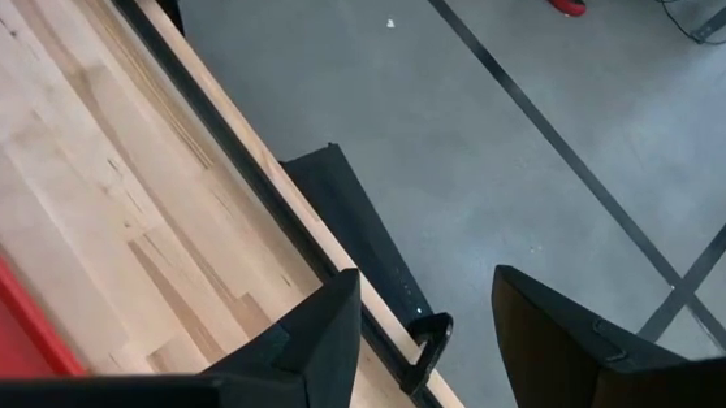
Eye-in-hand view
Tell me: pixel column 511, row 312 or pixel column 603, row 27, which is nearer the camera?
=> pixel column 511, row 312
I need to know which is nearer the camera, pixel column 271, row 278 or pixel column 583, row 209.
=> pixel column 271, row 278
distance from camera to pixel column 681, row 234?
=> ~176.7 centimetres
Depth to pixel column 242, row 341, please.
=> ~44.8 centimetres
Camera distance of pixel column 271, row 225?
=> ~49.6 centimetres
How far is it from pixel column 681, row 234 over to pixel column 242, row 341?
=> ~201.6 centimetres
Using depth, how far is pixel column 271, row 278 from pixel column 583, row 209?
=> ~157.7 centimetres
